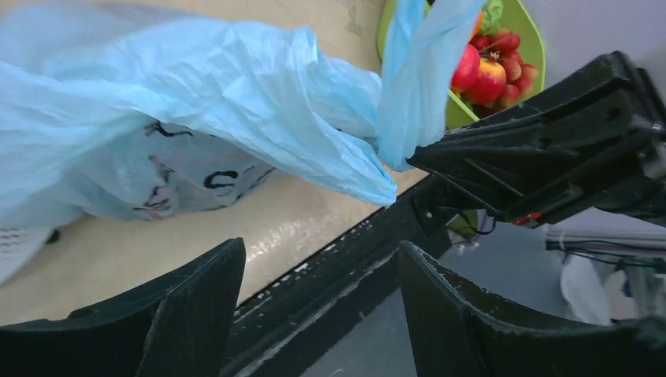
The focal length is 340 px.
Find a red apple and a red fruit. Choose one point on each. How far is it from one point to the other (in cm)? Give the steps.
Red apple: at (481, 94), depth ≈ 55.9 cm
Red fruit: at (505, 39), depth ≈ 58.8 cm
Gap in the image plane ≈ 12.0 cm
Depth gap = 58.8 - 55.9 = 2.9 cm
Distance = sqrt(gap in the image plane^2 + depth gap^2) = sqrt(12.0^2 + 2.9^2) = 12.3 cm
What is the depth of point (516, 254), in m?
0.678
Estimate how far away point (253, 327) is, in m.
0.364
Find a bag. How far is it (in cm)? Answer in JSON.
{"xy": [151, 78], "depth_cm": 16.1}
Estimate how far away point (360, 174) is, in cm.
18.8
